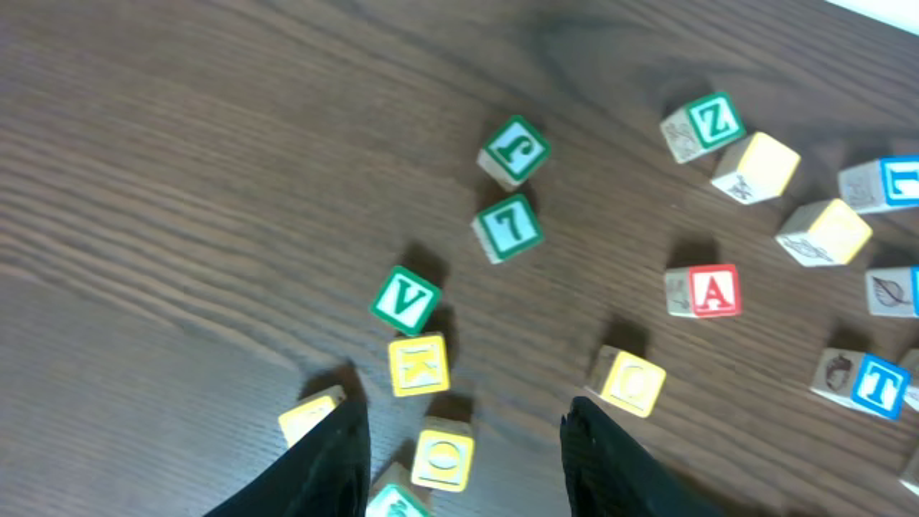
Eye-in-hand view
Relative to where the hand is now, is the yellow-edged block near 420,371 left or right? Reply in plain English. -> Going by the photo, left.
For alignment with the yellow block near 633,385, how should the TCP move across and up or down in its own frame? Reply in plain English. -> The sideways and vertical offset from the gripper's axis to the yellow block near 633,385 is 9.8 cm to the right and 10.8 cm down.
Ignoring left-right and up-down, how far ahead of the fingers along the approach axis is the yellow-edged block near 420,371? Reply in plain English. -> Roughly 13.2 cm.
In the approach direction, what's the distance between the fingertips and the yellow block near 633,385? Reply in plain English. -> Close to 13.5 cm.
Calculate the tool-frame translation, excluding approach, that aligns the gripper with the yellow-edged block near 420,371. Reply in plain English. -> You'd move 2.3 cm to the left and 9.6 cm down.
